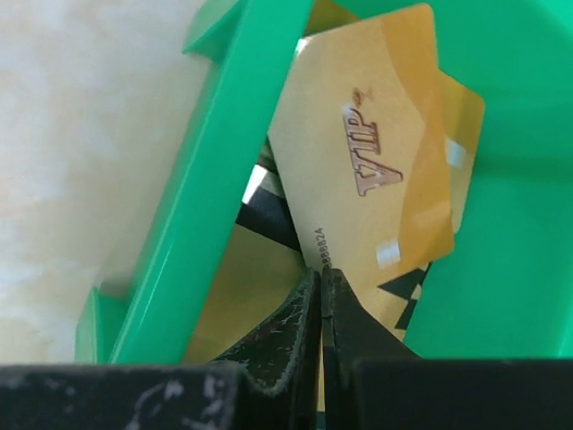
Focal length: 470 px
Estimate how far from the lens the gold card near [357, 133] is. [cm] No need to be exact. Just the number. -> 14
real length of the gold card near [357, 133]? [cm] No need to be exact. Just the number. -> 8
